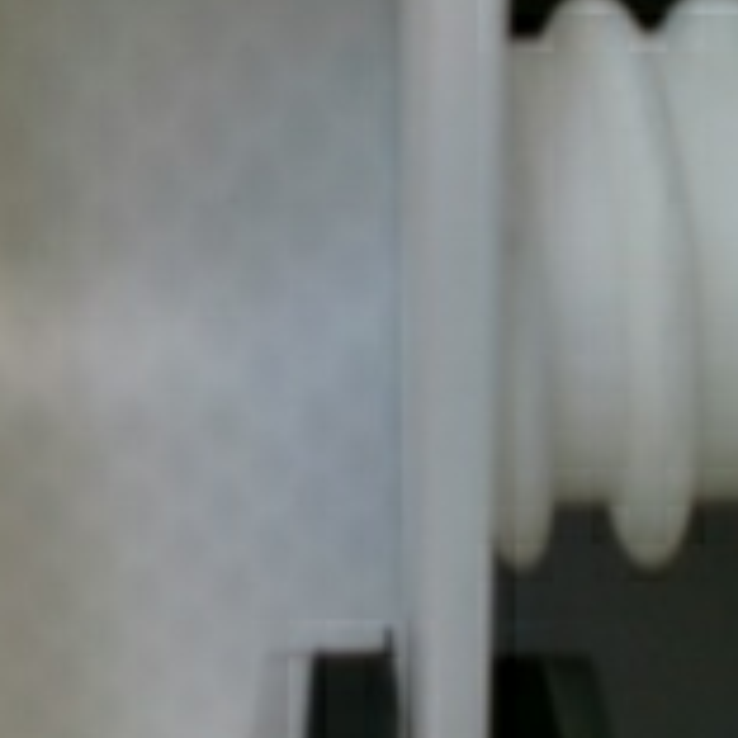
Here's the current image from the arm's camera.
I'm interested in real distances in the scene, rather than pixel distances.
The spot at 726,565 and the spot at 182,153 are 7.4 cm apart.
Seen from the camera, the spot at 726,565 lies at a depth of 9.7 cm.
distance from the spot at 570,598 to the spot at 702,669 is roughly 1.9 cm
